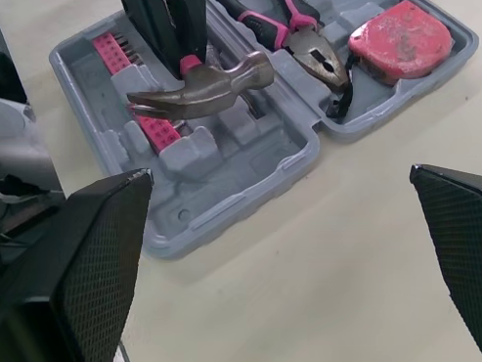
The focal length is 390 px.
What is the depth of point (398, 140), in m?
0.24
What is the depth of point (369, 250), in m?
0.21
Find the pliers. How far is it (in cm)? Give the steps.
Location: (299, 38)
Opposite edges: (263, 45), (304, 1)
Span in the image = √((304 - 263)² + (45 - 1)²) = 60 px
Real span ≈ 4.6 cm
Depth = focal length × real span / span in the image = 390 × 4.6 / 60 = 29.9 cm
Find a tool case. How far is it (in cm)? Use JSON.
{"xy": [239, 157], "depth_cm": 24.2}
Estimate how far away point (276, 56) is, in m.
0.27
